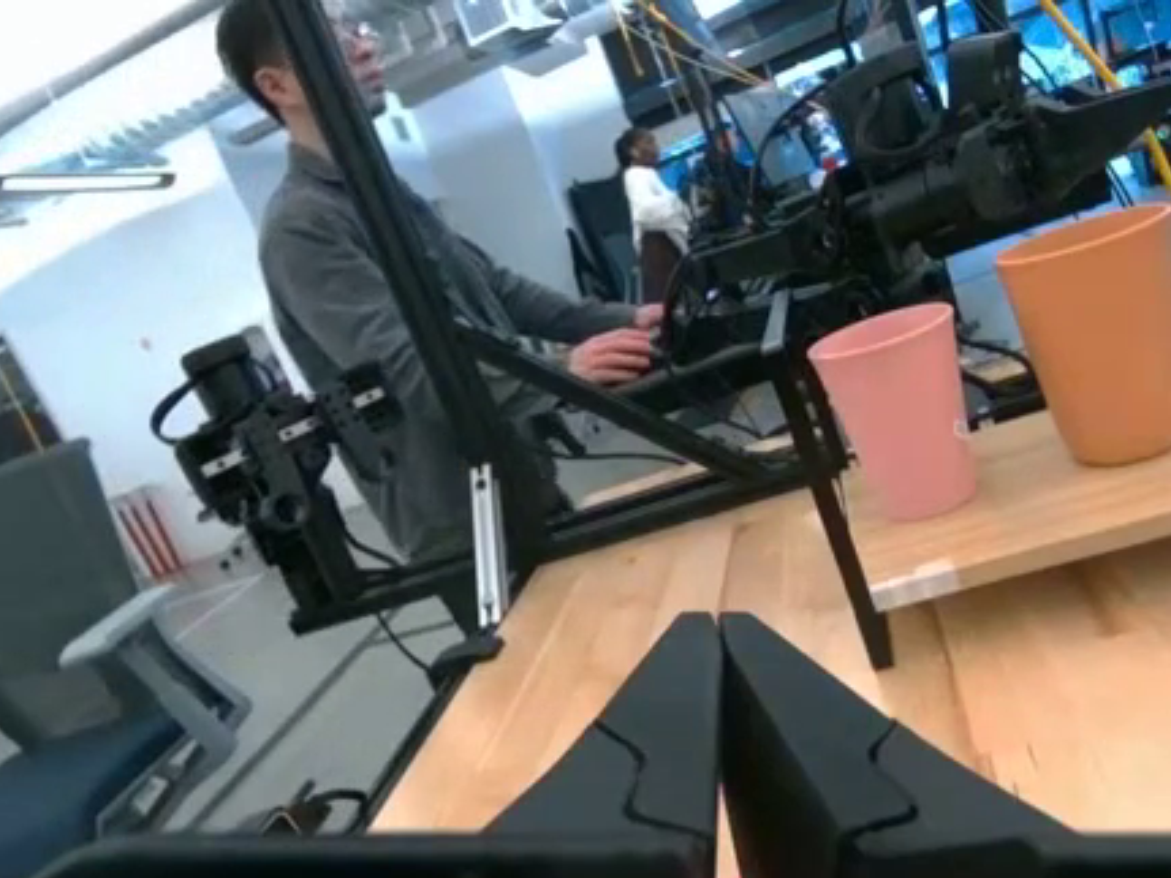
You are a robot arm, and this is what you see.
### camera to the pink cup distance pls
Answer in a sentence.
That's 46.6 centimetres.

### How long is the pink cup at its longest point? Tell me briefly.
Roughly 12.5 centimetres at its longest.

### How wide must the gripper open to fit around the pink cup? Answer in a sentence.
I'd estimate 6.6 centimetres.

